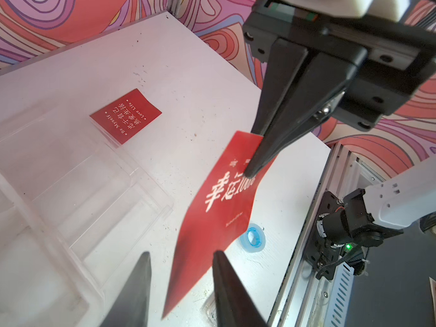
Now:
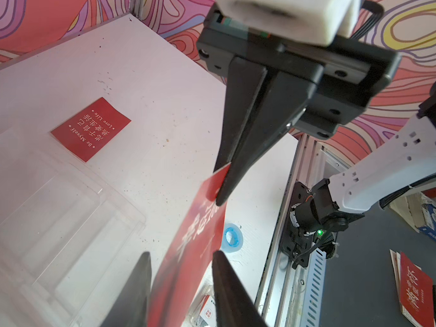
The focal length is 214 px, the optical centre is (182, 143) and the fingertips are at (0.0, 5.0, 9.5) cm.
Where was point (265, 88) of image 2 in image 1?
[304, 68]
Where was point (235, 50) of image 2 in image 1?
[279, 32]
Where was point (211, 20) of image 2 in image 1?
[259, 5]
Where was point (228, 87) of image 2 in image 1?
[269, 67]
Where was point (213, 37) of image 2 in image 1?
[259, 20]
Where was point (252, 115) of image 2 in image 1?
[288, 93]
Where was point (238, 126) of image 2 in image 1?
[274, 102]
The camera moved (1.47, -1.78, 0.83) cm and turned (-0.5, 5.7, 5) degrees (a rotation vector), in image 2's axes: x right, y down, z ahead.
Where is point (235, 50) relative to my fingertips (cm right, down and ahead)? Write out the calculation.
Match in image 1: (279, 32)
Lens distortion: small
With the camera's turn undone = (279, 32) rotated by (0.5, -5.7, -5) degrees = (245, 27)
Shift in y = 27 - 50 = -23 px
Pixels from centre = 27 - 143 = -116 px
Depth = (focal length · move down - pixels from centre · move ahead) / shift = (214 · (-1.78) - (-116) · 0.83) / (-23) = (-380.92 - (-96.28)) / (-23) = -284.64 / (-23) = 12.4 cm
Right of the camera ≈ 3.1 cm
Down from the camera ≈ -5.0 cm
From the fingertips = (right, down, depth) - fingertips = (3.1, -5.0, 12.4) - (0.0, 5.0, 9.5) = (3.1, -10.0, 2.9) cm
Would closing now pinch that exact spot? no
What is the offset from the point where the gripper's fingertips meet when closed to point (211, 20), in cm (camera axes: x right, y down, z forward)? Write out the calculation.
Match in image 1: (259, 5)
Lens distortion: small
With the camera's turn undone = (259, 5) rotated by (0.5, -5.7, -5) degrees = (224, 1)
Shift in y = 1 - 20 = -19 px
Pixels from centre = 1 - 143 = -142 px
Depth = (focal length · move down - pixels from centre · move ahead) / shift = (214 · (-1.78) - (-142) · 0.83) / (-19) = (-380.92 - (-117.86)) / (-19) = -263.06 / (-19) = 13.8 cm
Right of the camera ≈ 1.8 cm
Down from the camera ≈ -7.4 cm
From the fingertips = (right, down, depth) - fingertips = (1.8, -7.4, 13.8) - (0.0, 5.0, 9.5) = (1.8, -12.4, 4.3) cm
Would closing now pinch that exact spot? no
